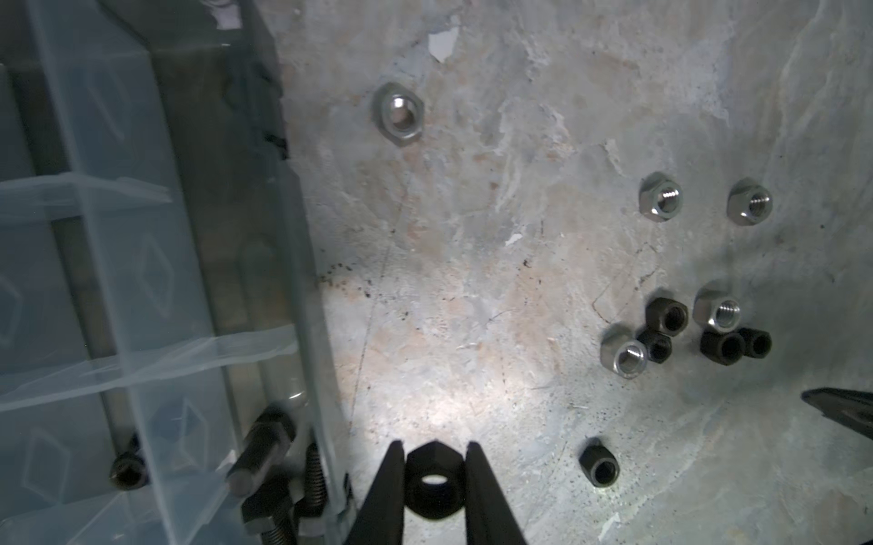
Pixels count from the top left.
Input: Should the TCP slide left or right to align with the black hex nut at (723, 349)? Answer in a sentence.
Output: In this image, the black hex nut at (723, 349) sits on the gripper's right.
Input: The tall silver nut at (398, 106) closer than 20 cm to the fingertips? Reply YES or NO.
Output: YES
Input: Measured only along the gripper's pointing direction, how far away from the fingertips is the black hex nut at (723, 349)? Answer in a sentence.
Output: Looking down the gripper's axis, the fingertips are behind the black hex nut at (723, 349) by 10.5 cm.
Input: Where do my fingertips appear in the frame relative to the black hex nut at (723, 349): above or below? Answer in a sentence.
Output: In the frame, the fingertips are below the black hex nut at (723, 349).
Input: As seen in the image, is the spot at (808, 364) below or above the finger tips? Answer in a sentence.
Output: In the image, the spot at (808, 364) is above the finger tips.
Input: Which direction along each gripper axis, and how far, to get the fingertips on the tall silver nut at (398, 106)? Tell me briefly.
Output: It's 1.5 cm left, 9.1 cm up and 12.8 cm forward.
